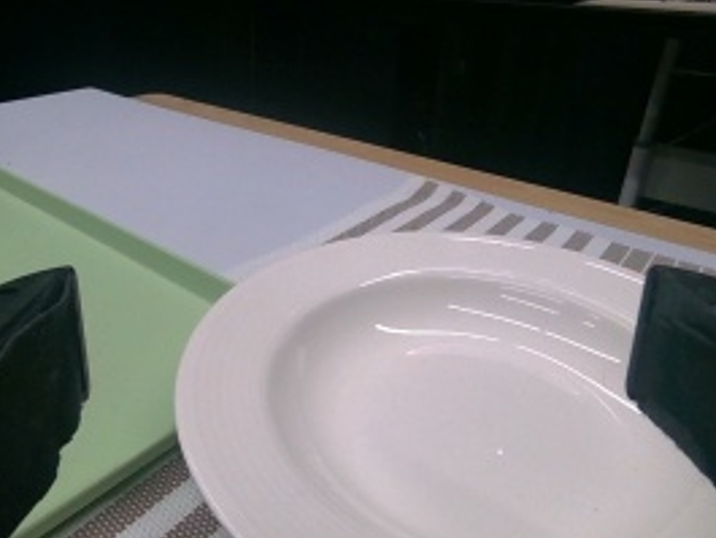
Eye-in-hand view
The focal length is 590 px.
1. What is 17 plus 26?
It's 43
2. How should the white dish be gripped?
Gently, by its rim
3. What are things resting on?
A table with a striped mat
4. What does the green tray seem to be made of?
It seems to be made of plastic.
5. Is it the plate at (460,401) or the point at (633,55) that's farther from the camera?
Probably the point at (633,55).
